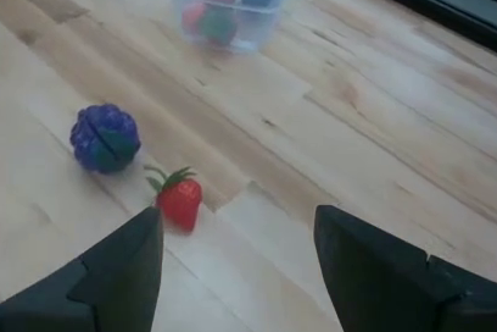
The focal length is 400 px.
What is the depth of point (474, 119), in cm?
39.1
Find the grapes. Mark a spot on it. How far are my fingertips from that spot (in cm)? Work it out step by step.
Where the fingertips would meet: pixel (240, 220), depth: about 10.9 cm
Grapes: pixel (105, 137), depth: about 27.1 cm
Forward = object depth - fingertip depth = 27.1 - 10.9 = 16.2 cm
Right of the fingertips: about -7.7 cm
Down from the fingertips: about -2.9 cm
Total distance = sqrt(forward^2 + right^2 + down^2) = sqrt(16.2^2 + (-7.7)^2 + (-2.9)^2) = 18.2 cm
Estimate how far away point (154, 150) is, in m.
0.323
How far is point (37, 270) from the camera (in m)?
0.252
